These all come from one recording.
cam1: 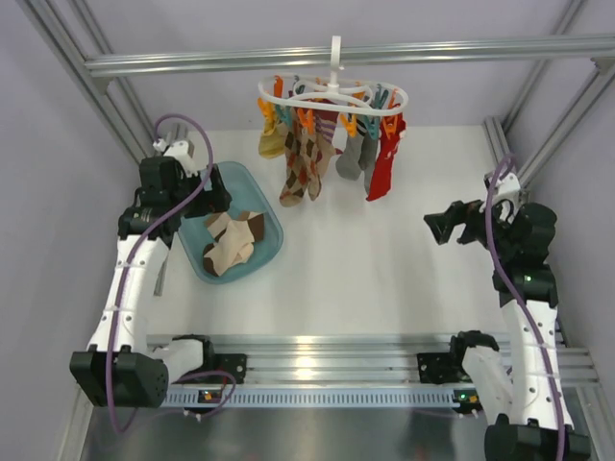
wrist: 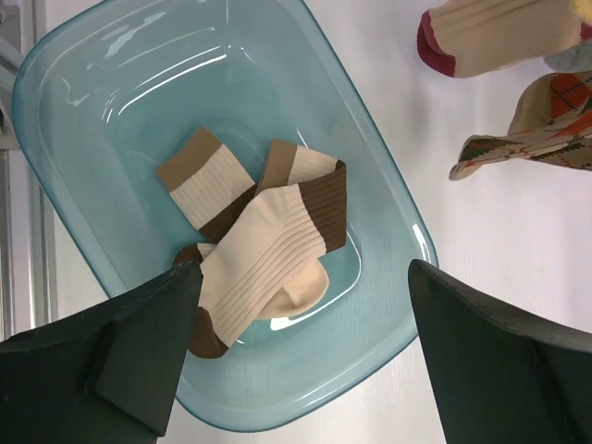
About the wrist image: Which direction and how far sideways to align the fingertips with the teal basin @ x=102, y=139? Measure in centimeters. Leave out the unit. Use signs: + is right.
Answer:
-19.1
